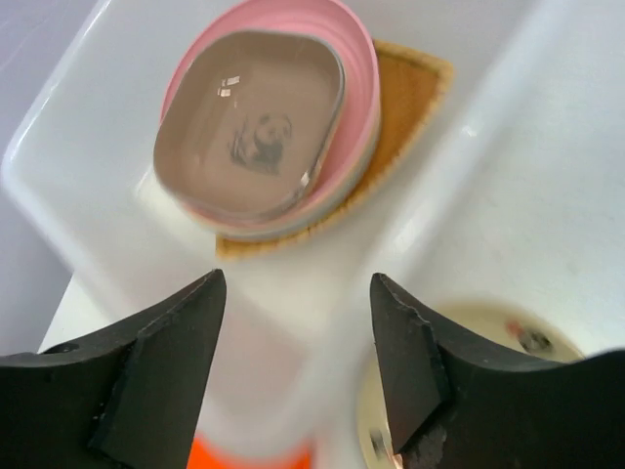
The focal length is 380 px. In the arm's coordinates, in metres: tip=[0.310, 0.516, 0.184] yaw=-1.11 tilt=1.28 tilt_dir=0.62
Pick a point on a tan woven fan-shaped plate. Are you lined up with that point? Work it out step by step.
Tan woven fan-shaped plate: pixel (415, 78)
Going straight down, the gripper lands at: (336, 300)
Error right in the picture ≈ 0.038 m
Error up in the picture ≈ 0.167 m
Picture right, in the arm's axes = (cos(yaw), sin(yaw)) = (cos(-1.11), sin(-1.11)) = (0.445, -0.896)
Picture up, in the arm's axes = (-sin(yaw), cos(yaw)) = (0.896, 0.445)
Move = error right × picture right + error up × picture up = 0.038 × (0.445, -0.896) + 0.167 × (0.896, 0.445) = (0.167, 0.040) m
Goal = tip + move = (0.310, 0.516) + (0.167, 0.040) = (0.477, 0.556) m
Length of the move = √(0.167² + 0.040²) = 0.172 m
Lined up (within 0.02 m)? 0.172 ≥ 0.02, so no
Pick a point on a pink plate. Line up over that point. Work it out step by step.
Pink plate: pixel (328, 20)
Going straight down, the gripper lands at: (336, 300)
Error right in the picture ≈ -0.017 m
Error up in the picture ≈ 0.223 m
Picture right, in the arm's axes = (cos(yaw), sin(yaw)) = (cos(-1.11), sin(-1.11)) = (0.445, -0.896)
Picture up, in the arm's axes = (-sin(yaw), cos(yaw)) = (0.896, 0.445)
Move = error right × picture right + error up × picture up = -0.017 × (0.445, -0.896) + 0.223 × (0.896, 0.445) = (0.192, 0.114) m
Goal = tip + move = (0.310, 0.516) + (0.192, 0.114) = (0.502, 0.630) m
Length of the move = √(0.192² + 0.114²) = 0.223 m
Lined up already (within 0.02 m)? 0.223 ≥ 0.02, so no
